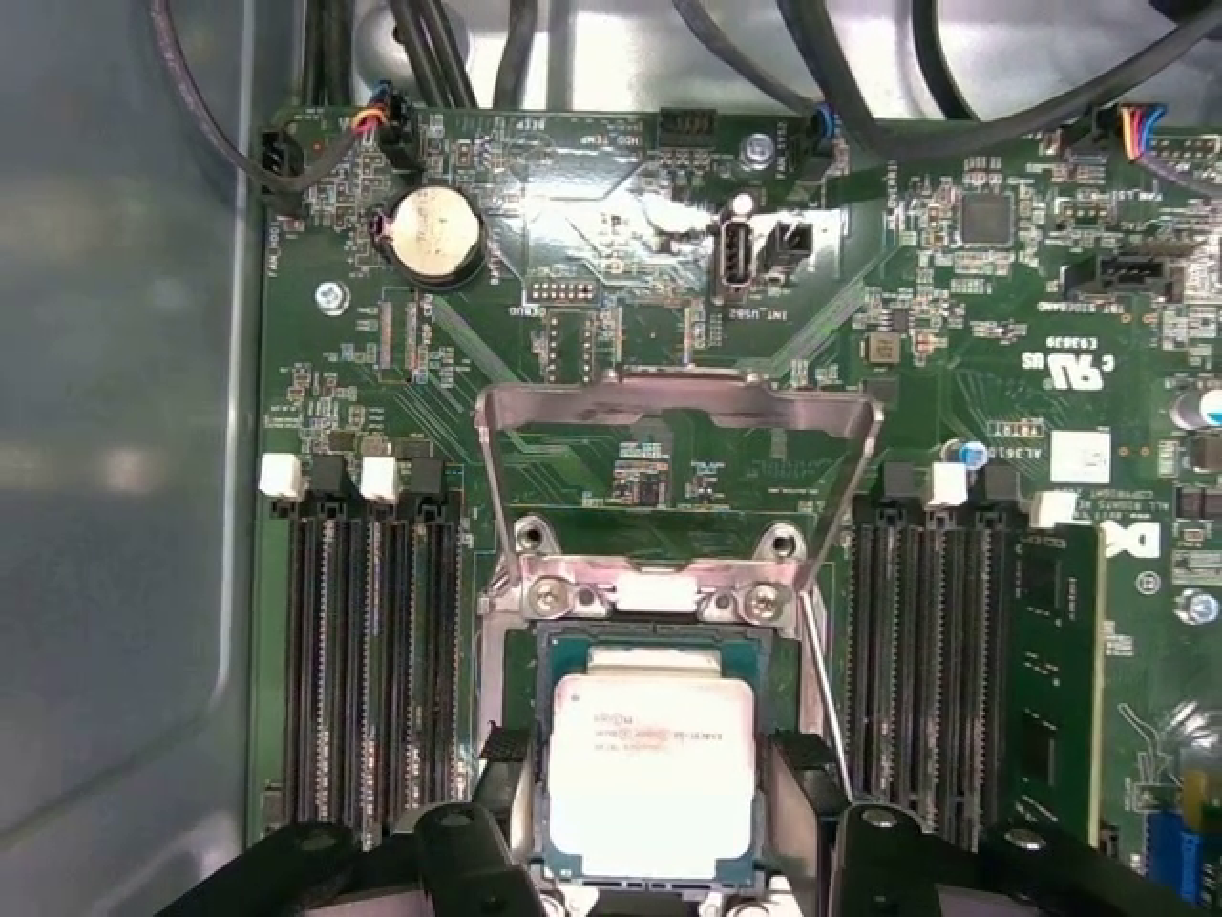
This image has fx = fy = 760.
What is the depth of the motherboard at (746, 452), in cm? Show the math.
Physical size ≈ 14.8 cm
Edge pixels: (731, 782), (763, 116)
Size in pixels = sqrt((763 - 731)^2 + (782 - 116)^2) = 667 px
Depth = focal length * physical size / size in pixels = 760 * 14.8 / 667 = 16.9 cm
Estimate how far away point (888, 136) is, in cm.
15.3
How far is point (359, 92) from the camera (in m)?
0.189
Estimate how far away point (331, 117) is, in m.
0.173
